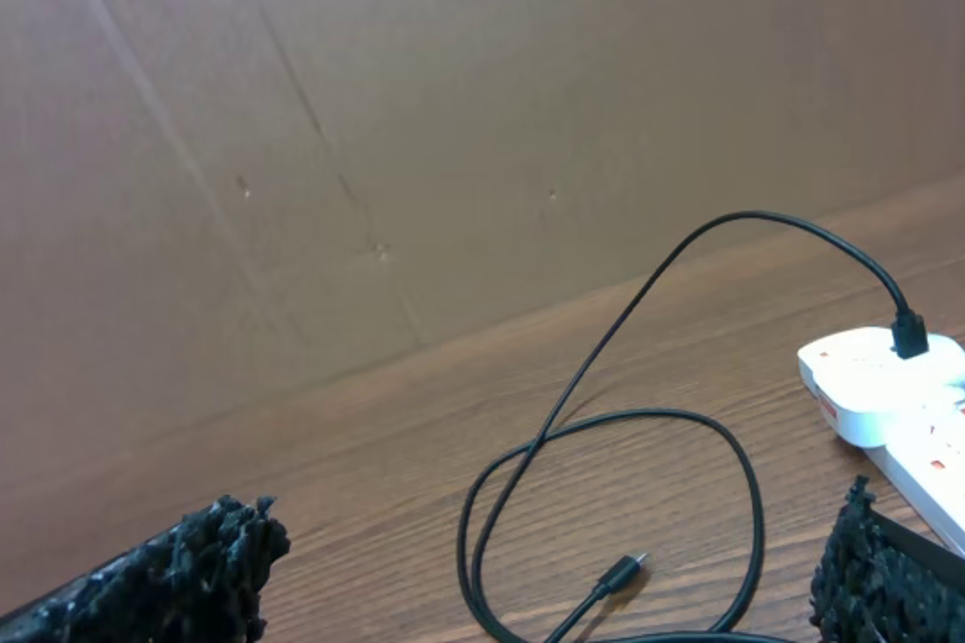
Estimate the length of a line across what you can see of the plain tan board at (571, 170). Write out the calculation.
True span ≈ 62.4 cm
Edge pixels: (344, 170), (953, 170)
Span in pixels = 953 - 344 = 609 px
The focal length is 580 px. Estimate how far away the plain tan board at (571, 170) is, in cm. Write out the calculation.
Distance from the camera = focal length · true span / span in pixels = 580 · 62.4 / 609 = 59.4 cm
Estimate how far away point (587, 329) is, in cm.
56.2
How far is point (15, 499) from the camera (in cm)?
68.2
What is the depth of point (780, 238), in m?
0.592
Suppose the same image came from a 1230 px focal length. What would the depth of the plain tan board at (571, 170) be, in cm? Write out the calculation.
Distance from the camera = focal length · true span / span in pixels = 1230 · 62.4 / 609 = 126.0 cm
